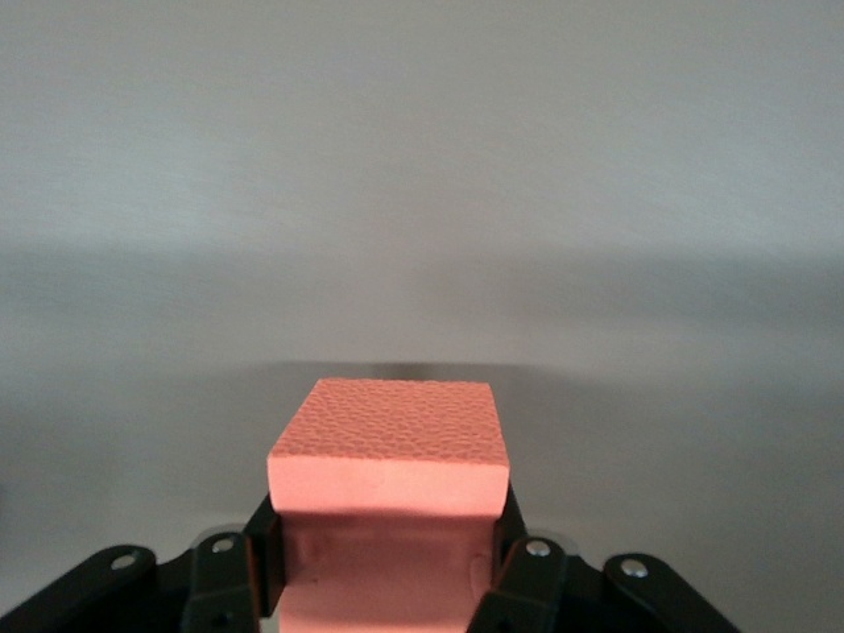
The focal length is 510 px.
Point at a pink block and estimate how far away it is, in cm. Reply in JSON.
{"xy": [391, 468], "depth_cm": 12.4}
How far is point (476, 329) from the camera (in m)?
0.221
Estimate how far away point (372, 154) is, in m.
0.211
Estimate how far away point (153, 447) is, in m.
0.230
